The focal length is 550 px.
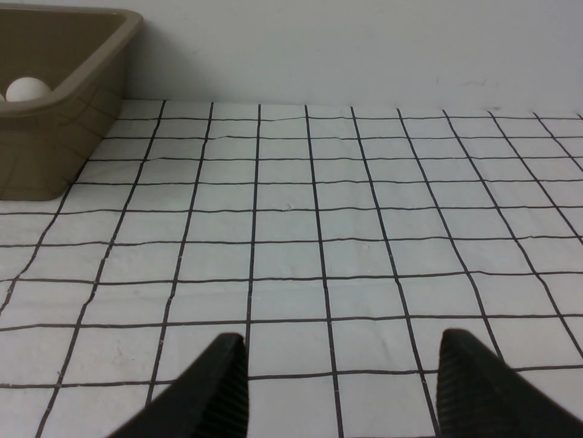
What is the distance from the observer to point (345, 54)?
54.6 cm

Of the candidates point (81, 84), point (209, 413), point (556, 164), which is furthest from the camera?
point (556, 164)

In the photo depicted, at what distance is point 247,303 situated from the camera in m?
0.339

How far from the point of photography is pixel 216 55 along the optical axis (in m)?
0.552

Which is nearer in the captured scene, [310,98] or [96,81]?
[96,81]

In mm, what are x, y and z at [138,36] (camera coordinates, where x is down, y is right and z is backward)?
(-175, -147, -545)

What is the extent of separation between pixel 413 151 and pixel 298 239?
172 mm

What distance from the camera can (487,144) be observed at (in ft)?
1.686

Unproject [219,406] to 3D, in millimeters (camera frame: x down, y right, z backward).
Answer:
(32, -12, -94)

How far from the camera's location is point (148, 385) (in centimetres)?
29.0

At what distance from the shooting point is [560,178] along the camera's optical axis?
46.7cm

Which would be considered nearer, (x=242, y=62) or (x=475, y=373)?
(x=475, y=373)

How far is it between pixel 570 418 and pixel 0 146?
0.396 metres

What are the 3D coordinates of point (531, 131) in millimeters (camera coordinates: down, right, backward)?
(-87, 238, -538)

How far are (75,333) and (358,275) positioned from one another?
17.3 cm

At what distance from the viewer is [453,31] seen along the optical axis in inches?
20.78

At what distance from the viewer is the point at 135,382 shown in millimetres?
292

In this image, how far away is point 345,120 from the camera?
0.551 meters

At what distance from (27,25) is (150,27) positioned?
0.358 ft

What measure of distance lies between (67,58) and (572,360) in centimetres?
49.9

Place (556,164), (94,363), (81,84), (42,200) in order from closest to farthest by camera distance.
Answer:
(94,363)
(81,84)
(42,200)
(556,164)

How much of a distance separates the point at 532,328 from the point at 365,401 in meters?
0.119

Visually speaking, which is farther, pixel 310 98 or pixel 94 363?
pixel 310 98
